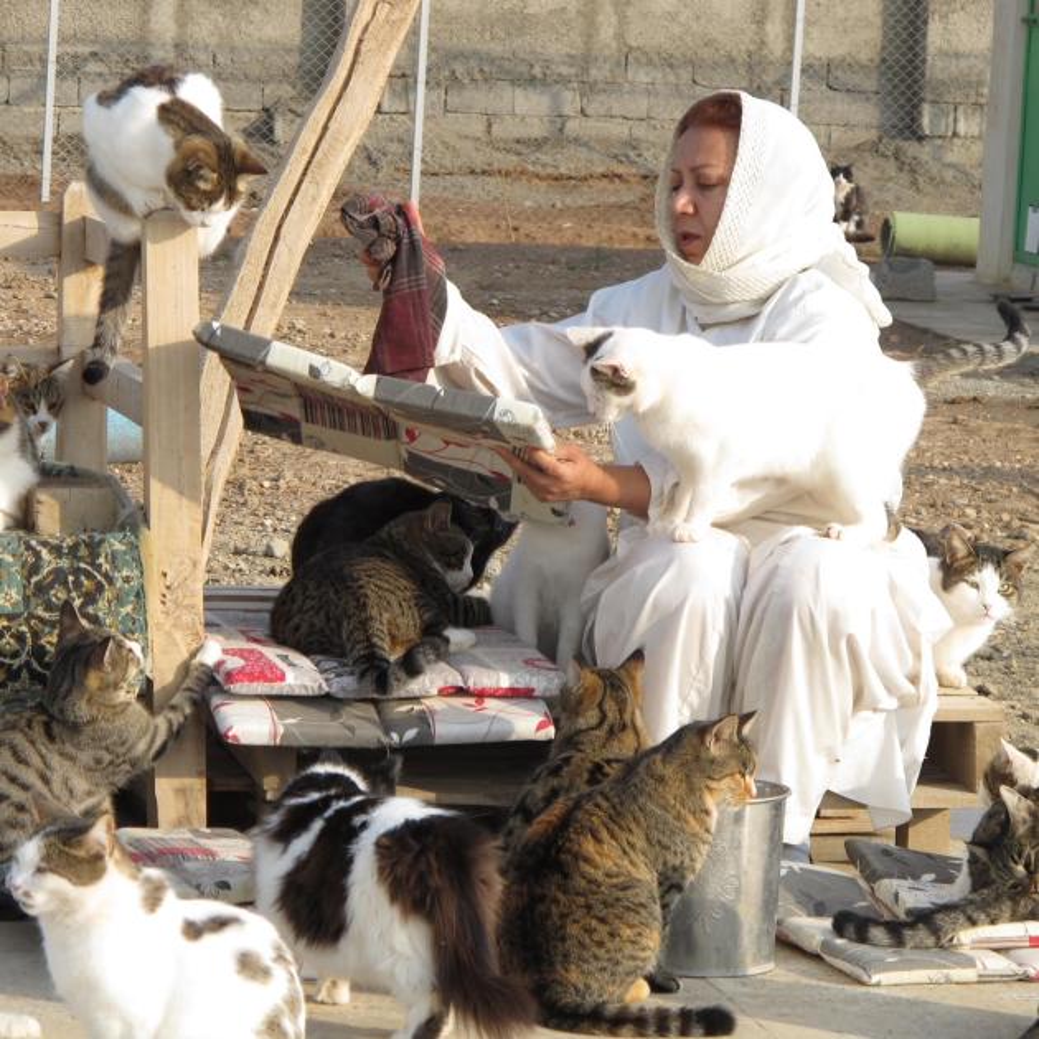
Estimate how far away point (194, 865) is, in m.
7.260
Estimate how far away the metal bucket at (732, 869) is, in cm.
681.9
